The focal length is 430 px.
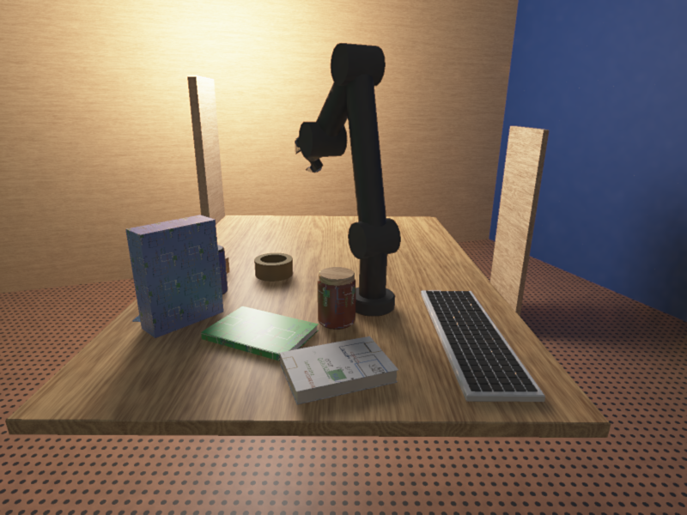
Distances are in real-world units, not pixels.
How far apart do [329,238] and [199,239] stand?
28.69 inches

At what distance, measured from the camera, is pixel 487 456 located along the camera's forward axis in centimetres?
185.0

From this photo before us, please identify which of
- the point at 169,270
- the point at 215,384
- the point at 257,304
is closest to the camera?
the point at 215,384

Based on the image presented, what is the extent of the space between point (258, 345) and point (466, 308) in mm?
488

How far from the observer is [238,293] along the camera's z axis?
1127mm

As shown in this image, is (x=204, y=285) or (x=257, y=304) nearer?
(x=204, y=285)

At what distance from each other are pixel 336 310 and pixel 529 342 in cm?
40.9

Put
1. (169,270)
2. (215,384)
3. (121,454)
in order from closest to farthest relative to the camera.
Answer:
(215,384) < (169,270) < (121,454)

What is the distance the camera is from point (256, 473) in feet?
5.749

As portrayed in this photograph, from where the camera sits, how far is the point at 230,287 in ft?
3.837

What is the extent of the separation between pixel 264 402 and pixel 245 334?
0.209 m

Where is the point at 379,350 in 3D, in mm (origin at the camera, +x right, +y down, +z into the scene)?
(67, 176, 821)

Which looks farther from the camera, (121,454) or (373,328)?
(121,454)

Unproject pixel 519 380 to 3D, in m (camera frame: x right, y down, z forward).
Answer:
(0.305, 0.213, 0.750)

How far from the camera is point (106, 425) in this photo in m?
0.673

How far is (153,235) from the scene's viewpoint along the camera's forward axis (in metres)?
0.855

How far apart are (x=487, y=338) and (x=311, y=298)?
440 mm

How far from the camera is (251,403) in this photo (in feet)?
2.332

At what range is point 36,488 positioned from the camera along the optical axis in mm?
1672

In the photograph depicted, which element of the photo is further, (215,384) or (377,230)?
(377,230)

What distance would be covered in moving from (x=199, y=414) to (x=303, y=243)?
92.0cm

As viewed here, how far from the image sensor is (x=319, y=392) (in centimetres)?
72.0

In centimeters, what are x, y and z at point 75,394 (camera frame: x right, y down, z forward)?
(-45.0, 23.1, 73.0)
